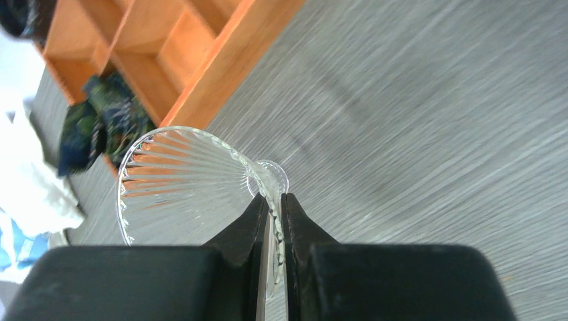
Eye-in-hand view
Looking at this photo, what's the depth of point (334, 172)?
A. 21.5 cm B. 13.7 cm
A.

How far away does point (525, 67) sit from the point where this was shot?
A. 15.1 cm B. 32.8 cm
A.

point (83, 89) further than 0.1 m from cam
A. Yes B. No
A.

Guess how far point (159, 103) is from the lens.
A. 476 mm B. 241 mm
B.

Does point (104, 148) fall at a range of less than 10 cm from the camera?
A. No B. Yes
A.

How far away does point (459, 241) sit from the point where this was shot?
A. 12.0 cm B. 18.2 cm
B.

